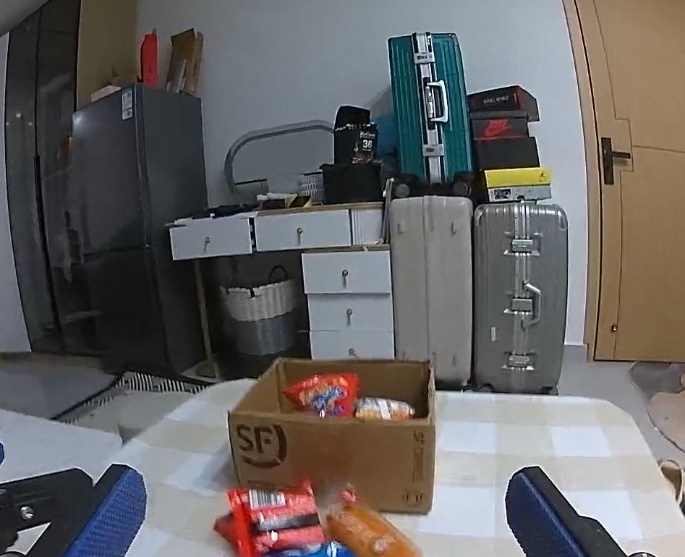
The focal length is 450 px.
Check whether the point at (393, 520) lies at a greater depth than the point at (58, 217). Write 1 for yes and 0 for no.
=> 0
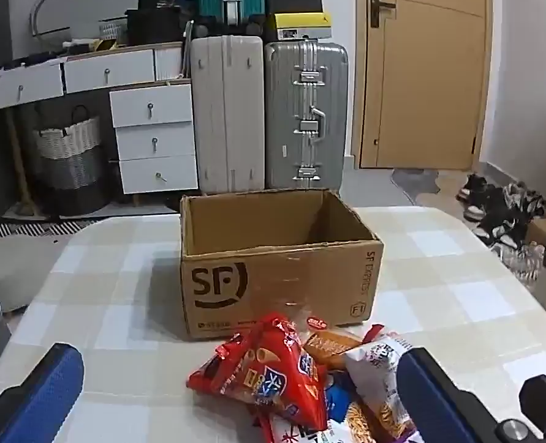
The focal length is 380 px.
Check whether the point at (83, 317) lies at a greater depth than the point at (134, 133). Write 1 for yes and 0 for no.
=> 0
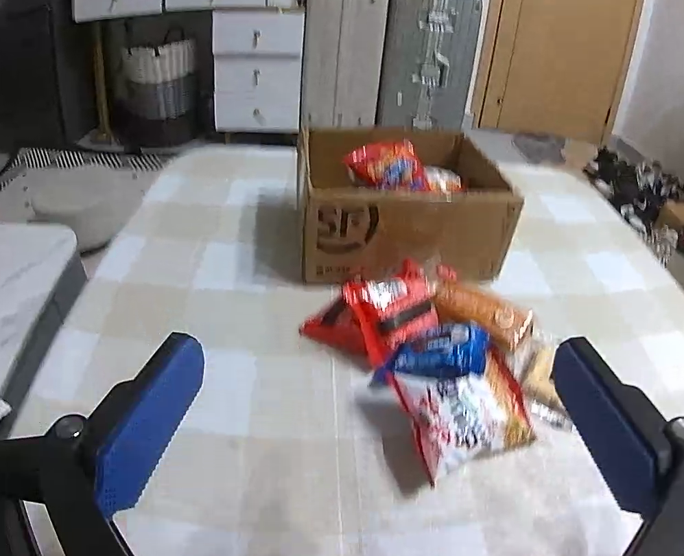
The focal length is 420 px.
Check whether the point at (560, 82) lies at a greater depth than the point at (406, 427). Write 1 for yes and 0 for no.
=> 1
